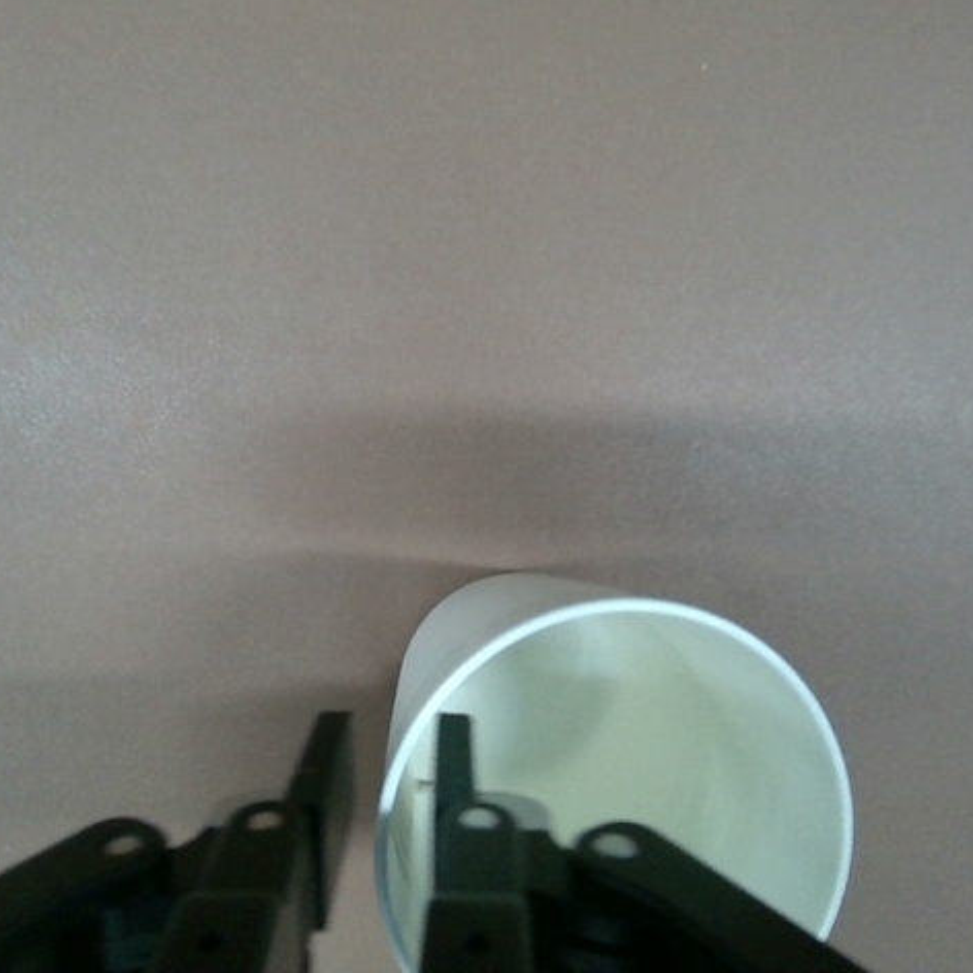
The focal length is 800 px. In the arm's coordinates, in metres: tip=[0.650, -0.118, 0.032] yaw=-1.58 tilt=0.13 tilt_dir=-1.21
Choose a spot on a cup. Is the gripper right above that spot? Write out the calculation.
Cup: at (621, 706)
Going straight down, the gripper lands at: (391, 789)
Offset right in the picture ≈ 0.059 m
Offset up in the picture ≈ 0.006 m
Picture right, in the arm's axes = (cos(yaw), sin(yaw)) = (cos(-1.58), sin(-1.58)) = (-0.009, -1.000)
Picture up, in the arm's axes = (-sin(yaw), cos(yaw)) = (1.000, -0.009)
Move = offset right · picture right + offset up · picture up = 0.059 · (-0.009, -1.000) + 0.006 · (1.000, -0.009) = (0.005, -0.059) m
Goal = tip + move = (0.650, -0.118) + (0.005, -0.059) = (0.655, -0.177) m
Length of the move = √(0.005² + (-0.059)²) = 0.059 m
Lined up (within 0.02 m)? 0.059 ≥ 0.02, so no
